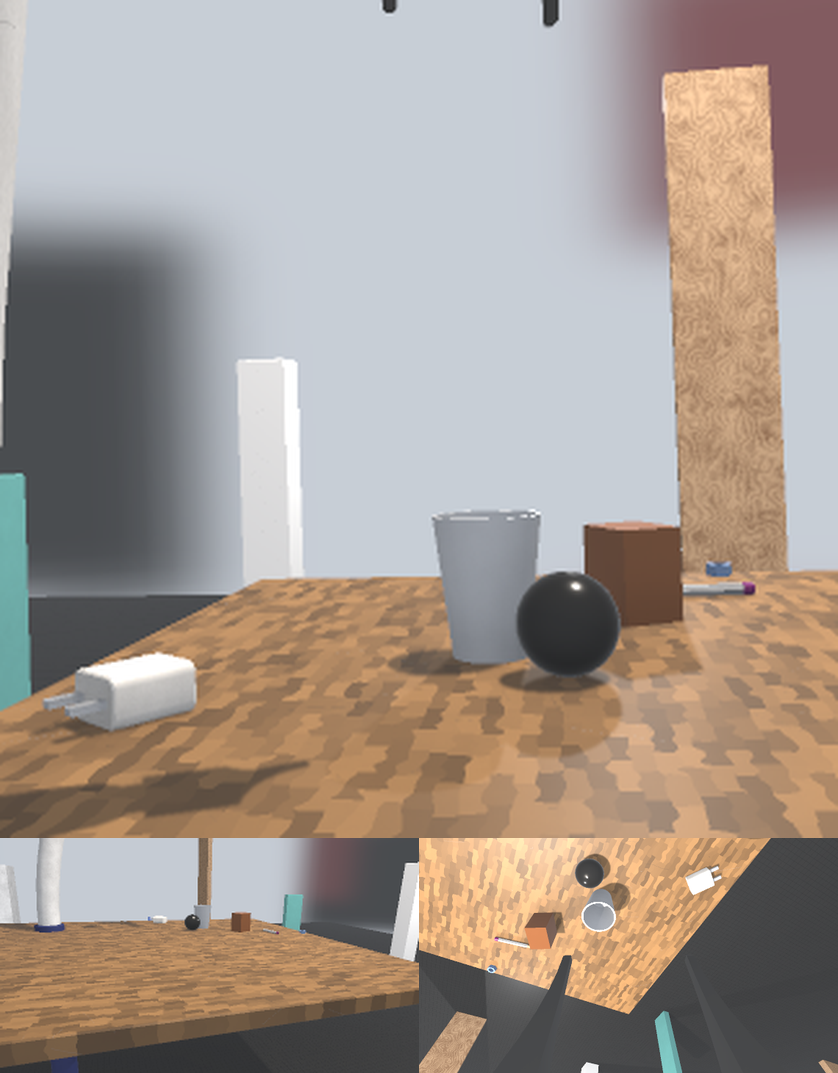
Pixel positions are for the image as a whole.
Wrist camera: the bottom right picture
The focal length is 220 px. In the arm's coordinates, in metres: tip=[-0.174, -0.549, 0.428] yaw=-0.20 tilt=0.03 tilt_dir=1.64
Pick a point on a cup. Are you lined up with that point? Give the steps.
Cup: pixel (599, 911)
Going straight down, the gripper lands at: (620, 846)
Error right in the image ≈ -0.045 m
Error up in the image ≈ -0.134 m
Image right, in the arm's axes = (cos(yaw), sin(yaw)) = (cos(-0.20), sin(-0.20)) = (0.980, -0.199)
Image up, in the arm's axes = (-sin(yaw), cos(yaw)) = (0.199, 0.980)
Move = error right × image right + error up × image up = -0.045 × (0.980, -0.199) + (-0.134) × (0.199, 0.980) = (-0.071, -0.122) m
Target = tip + move = (-0.174, -0.549) + (-0.071, -0.122) = (-0.245, -0.671) m
Distance to move = √((-0.071)² + (-0.122)²) = 0.141 m
Lined up (within 0.02 m)? 0.141 ≥ 0.02, so no
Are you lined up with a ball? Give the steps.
Ball: pixel (588, 873)
Going straight down, the gripper lands at: (620, 846)
Error right in the image ≈ -0.059 m
Error up in the image ≈ -0.036 m
Image right, in the arm's axes = (cos(yaw), sin(yaw)) = (cos(-0.20), sin(-0.20)) = (0.980, -0.199)
Image up, in the arm's axes = (-sin(yaw), cos(yaw)) = (0.199, 0.980)
Move = error right × image right + error up × image up = -0.059 × (0.980, -0.199) + (-0.036) × (0.199, 0.980) = (-0.065, -0.024) m
Target = tip + move = (-0.174, -0.549) + (-0.065, -0.024) = (-0.239, -0.573) m
Distance to move = √((-0.065)² + (-0.024)²) = 0.069 m
Lined up (within 0.02 m)? 0.069 ≥ 0.02, so no
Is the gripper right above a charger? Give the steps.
Charger: pixel (701, 880)
Going straight down, the gripper lands at: (620, 846)
Error right in the image ≈ 0.164 m
Error up in the image ≈ -0.059 m
Image right, in the arm's axes = (cos(yaw), sin(yaw)) = (cos(-0.20), sin(-0.20)) = (0.980, -0.199)
Image up, in the arm's axes = (-sin(yaw), cos(yaw)) = (0.199, 0.980)
Move = error right × image right + error up × image up = 0.164 × (0.980, -0.199) + (-0.059) × (0.199, 0.980) = (0.149, -0.090) m
Target = tip + move = (-0.174, -0.549) + (0.149, -0.090) = (-0.025, -0.639) m
Distance to move = √(0.149² + (-0.090)²) = 0.174 m
Lined up (within 0.02 m)? 0.174 ≥ 0.02, so no
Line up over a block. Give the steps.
Block: pixel (541, 930)
Going straight down, the gripper lands at: (620, 846)
Error right in the image ≈ -0.165 m
Error up in the image ≈ -0.157 m
Image right, in the arm's axes = (cos(yaw), sin(yaw)) = (cos(-0.20), sin(-0.20)) = (0.980, -0.199)
Image up, in the arm's axes = (-sin(yaw), cos(yaw)) = (0.199, 0.980)
Move = error right × image right + error up × image up = -0.165 × (0.980, -0.199) + (-0.157) × (0.199, 0.980) = (-0.193, -0.121) m
Target = tip + move = (-0.174, -0.549) + (-0.193, -0.121) = (-0.367, -0.670) m
Distance to move = √((-0.193)² + (-0.121)²) = 0.228 m
Lined up already (within 0.02 m)? 0.228 ≥ 0.02, so no
